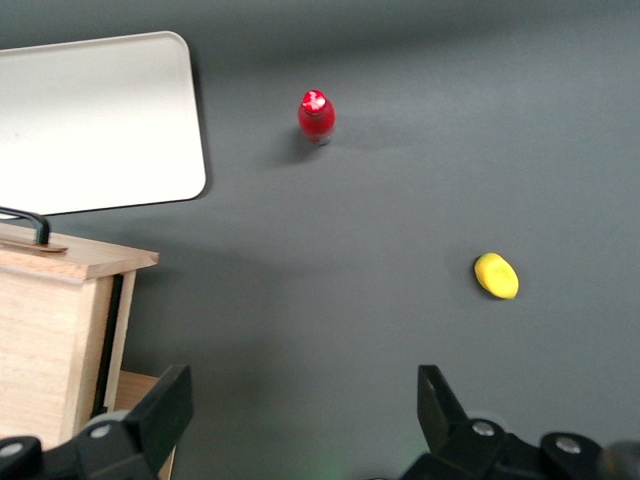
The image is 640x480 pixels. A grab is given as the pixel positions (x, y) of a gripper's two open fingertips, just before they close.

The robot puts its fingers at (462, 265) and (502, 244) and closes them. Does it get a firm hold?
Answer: No

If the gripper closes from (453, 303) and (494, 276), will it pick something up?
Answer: No

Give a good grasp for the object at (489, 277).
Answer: [[477, 289], [509, 262]]

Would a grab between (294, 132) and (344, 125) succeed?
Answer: No

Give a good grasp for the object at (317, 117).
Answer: [[290, 113], [340, 103]]

